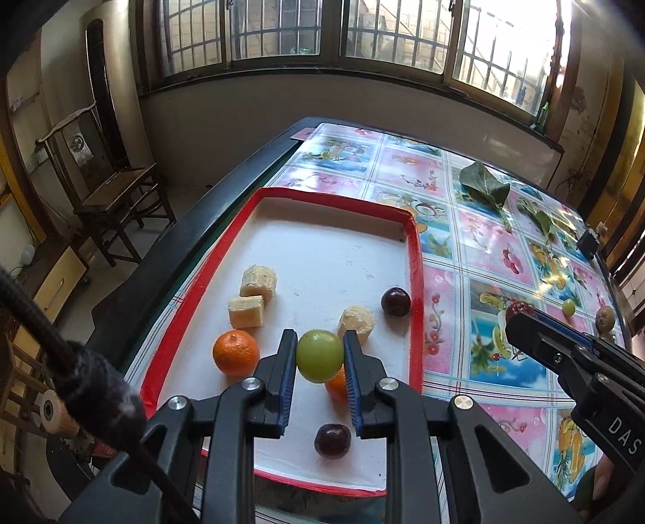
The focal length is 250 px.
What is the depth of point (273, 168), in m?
0.402
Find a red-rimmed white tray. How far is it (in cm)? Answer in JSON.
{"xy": [334, 252], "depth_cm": 27.6}
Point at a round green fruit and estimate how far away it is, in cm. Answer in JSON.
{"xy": [319, 352], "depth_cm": 10.9}
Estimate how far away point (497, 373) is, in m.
0.188
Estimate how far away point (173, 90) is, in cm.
106.4
